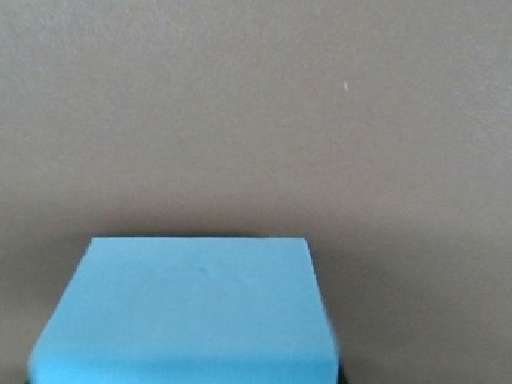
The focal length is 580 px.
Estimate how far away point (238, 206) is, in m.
0.174
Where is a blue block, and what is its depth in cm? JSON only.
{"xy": [185, 371], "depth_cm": 11.6}
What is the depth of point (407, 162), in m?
0.172
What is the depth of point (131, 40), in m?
0.160
